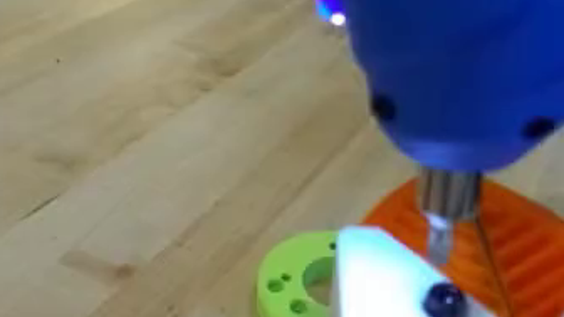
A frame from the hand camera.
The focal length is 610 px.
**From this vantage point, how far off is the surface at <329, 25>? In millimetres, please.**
681 mm

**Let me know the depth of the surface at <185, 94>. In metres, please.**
0.543 m

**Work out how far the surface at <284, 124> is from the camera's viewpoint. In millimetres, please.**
515 mm

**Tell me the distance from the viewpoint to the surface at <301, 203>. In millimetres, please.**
438 mm

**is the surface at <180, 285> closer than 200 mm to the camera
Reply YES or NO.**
NO

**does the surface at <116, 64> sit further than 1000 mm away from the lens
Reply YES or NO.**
NO

